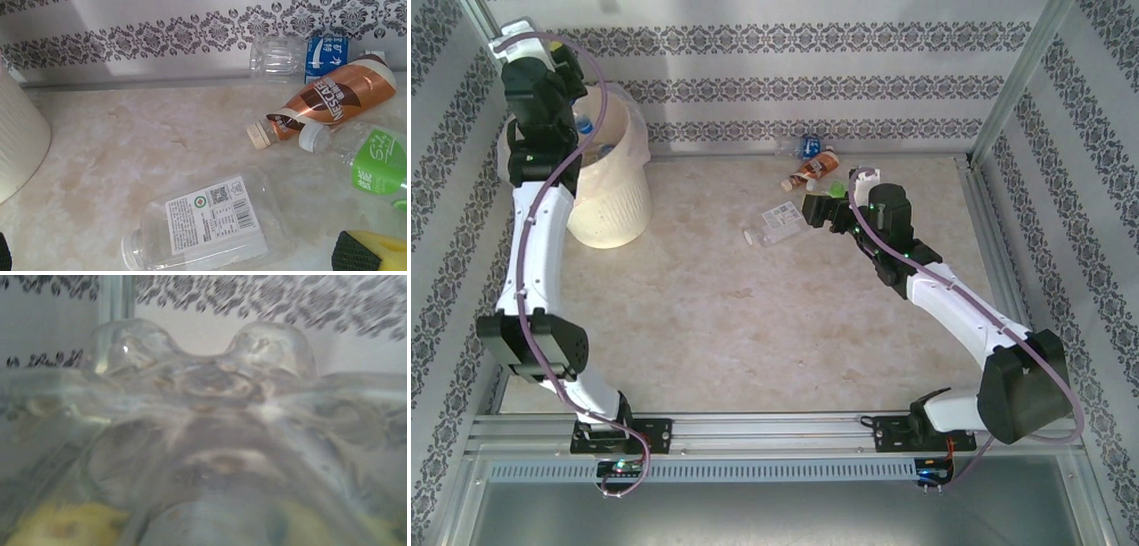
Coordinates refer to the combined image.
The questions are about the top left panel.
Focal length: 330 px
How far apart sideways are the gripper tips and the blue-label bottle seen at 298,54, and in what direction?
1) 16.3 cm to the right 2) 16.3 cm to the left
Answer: 1
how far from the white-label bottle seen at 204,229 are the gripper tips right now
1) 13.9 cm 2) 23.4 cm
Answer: 2
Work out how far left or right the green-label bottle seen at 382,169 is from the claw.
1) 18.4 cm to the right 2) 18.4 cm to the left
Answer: 1
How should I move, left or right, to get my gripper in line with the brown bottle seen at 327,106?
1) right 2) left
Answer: 1
